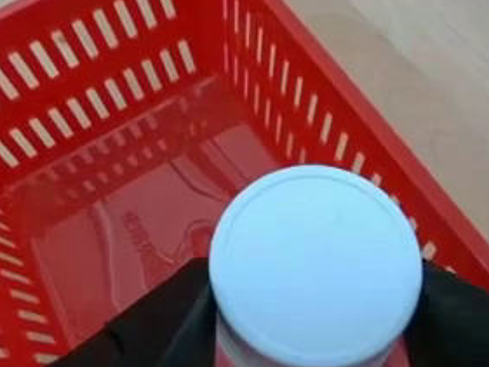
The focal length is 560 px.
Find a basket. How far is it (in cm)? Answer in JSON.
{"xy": [68, 131], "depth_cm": 19.3}
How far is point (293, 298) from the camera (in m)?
0.09
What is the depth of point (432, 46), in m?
0.21
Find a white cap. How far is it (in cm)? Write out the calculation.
Position in the image: (315, 260)
Endpoints: (209, 267), (420, 267)
Apparent span = 420 − 209 = 211 px
True span ≈ 3.5 cm
Distance from the camera = focal length × true span / apparent span = 560 × 3.5 / 211 = 9.3 cm
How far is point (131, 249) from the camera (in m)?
0.18
